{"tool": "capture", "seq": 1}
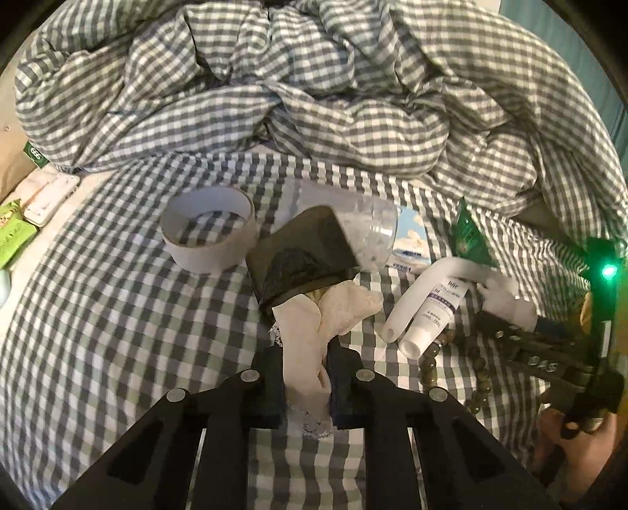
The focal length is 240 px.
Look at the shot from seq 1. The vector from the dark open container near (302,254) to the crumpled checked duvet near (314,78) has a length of 261mm.
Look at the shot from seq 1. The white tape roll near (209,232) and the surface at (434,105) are 306mm apart.
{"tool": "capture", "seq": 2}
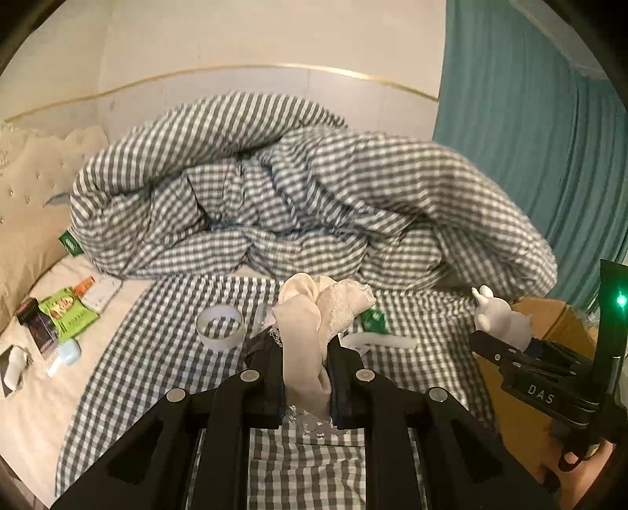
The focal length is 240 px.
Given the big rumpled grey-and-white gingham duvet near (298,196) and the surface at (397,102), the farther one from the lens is the surface at (397,102).
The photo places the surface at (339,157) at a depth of 392mm.
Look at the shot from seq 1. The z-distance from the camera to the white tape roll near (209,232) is 211mm.
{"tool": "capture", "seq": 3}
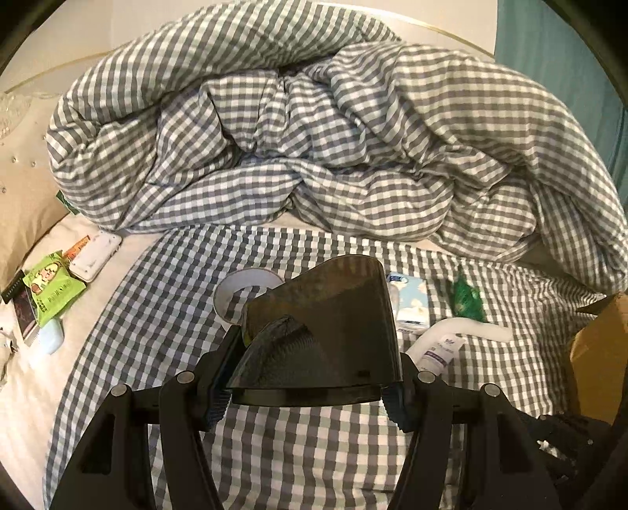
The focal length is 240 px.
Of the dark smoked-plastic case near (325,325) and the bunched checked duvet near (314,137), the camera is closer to the dark smoked-plastic case.
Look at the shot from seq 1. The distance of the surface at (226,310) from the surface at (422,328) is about 142mm.
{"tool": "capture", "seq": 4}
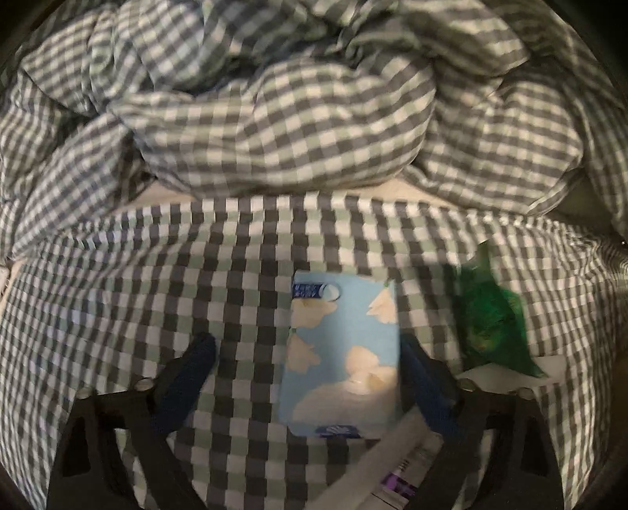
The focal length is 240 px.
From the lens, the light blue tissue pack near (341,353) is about 97mm away.
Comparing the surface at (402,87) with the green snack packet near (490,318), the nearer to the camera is the green snack packet near (490,318).
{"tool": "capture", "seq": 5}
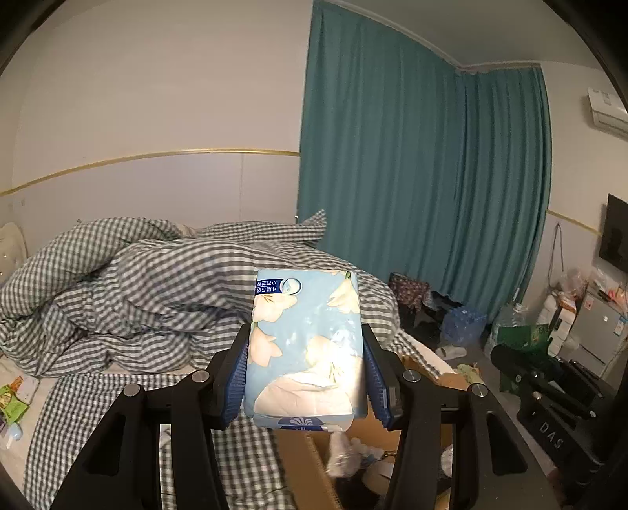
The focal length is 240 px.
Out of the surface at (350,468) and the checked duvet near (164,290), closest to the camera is the surface at (350,468).
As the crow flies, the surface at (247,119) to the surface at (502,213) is 2078mm.
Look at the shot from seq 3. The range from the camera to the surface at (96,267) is 284mm.
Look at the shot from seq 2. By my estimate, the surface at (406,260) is 487mm from the camera.
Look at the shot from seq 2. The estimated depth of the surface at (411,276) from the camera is 490mm.
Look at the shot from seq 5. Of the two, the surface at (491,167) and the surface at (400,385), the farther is the surface at (491,167).
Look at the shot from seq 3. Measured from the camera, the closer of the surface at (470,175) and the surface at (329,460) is the surface at (329,460).
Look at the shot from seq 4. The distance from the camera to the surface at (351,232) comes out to 152mm.
